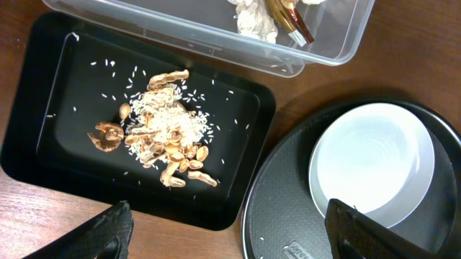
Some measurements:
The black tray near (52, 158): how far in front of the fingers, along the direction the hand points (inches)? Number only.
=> 6.9
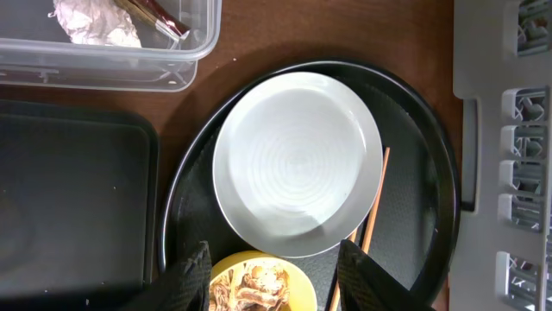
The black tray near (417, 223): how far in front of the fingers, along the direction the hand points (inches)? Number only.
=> 8.6
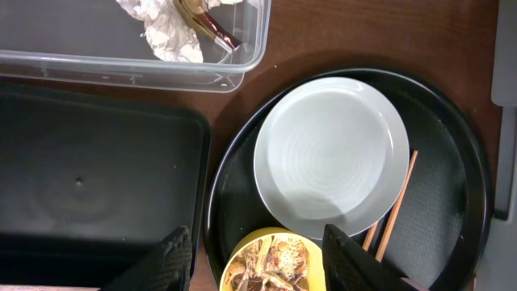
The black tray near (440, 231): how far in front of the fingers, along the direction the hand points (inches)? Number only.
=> 7.7
